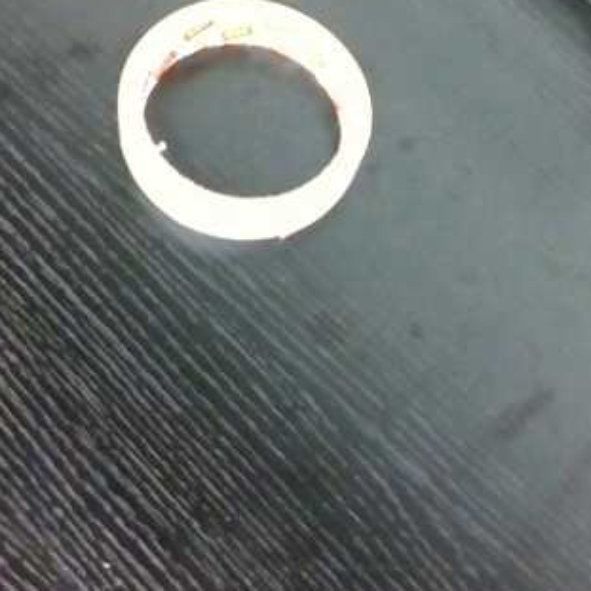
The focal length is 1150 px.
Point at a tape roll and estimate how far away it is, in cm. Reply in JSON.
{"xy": [244, 120], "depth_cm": 44.6}
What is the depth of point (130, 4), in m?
0.454
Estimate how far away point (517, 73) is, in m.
0.474
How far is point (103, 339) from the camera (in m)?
0.404
